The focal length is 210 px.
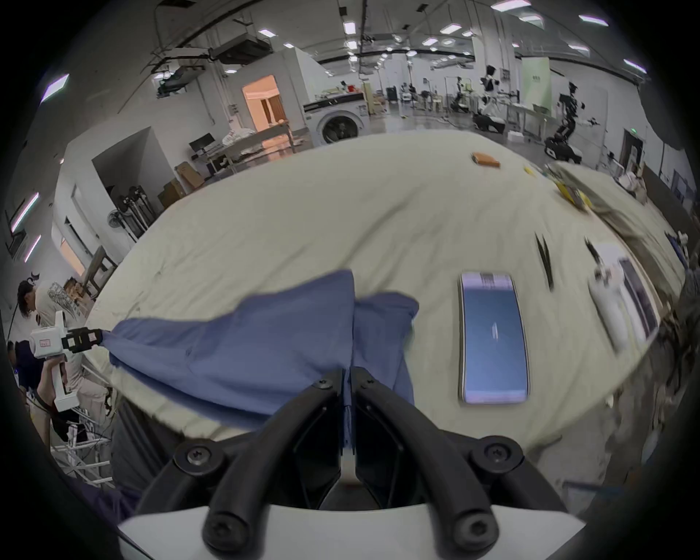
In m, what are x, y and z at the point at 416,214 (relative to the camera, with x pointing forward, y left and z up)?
(0.352, -0.120, 0.120)

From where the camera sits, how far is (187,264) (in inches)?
16.87

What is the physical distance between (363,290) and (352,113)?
204.4 cm

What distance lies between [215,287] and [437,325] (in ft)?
1.228

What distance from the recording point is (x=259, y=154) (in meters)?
4.890

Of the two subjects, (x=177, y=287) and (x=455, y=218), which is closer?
(x=455, y=218)

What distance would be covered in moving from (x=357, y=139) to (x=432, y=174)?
1.968 feet

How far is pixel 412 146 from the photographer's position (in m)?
0.662

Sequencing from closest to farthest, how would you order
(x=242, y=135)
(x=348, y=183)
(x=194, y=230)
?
(x=348, y=183) < (x=194, y=230) < (x=242, y=135)

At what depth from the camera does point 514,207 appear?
12.53 inches

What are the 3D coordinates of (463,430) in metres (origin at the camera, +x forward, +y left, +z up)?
(0.135, -0.102, -0.134)

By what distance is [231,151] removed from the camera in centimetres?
172.5

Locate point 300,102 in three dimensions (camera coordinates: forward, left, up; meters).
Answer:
(4.714, 1.527, 5.467)

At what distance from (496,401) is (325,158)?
861 millimetres

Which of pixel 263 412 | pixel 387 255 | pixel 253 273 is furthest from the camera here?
pixel 253 273

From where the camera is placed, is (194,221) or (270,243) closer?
(270,243)

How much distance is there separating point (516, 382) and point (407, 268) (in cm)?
19.4

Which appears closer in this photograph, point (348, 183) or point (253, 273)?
point (253, 273)

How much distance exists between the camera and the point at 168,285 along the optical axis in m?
0.392

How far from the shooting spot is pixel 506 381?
0.145 metres

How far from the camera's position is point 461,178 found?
16.71 inches

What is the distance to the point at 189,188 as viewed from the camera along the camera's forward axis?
13.427ft

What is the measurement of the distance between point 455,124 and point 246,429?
5846 millimetres
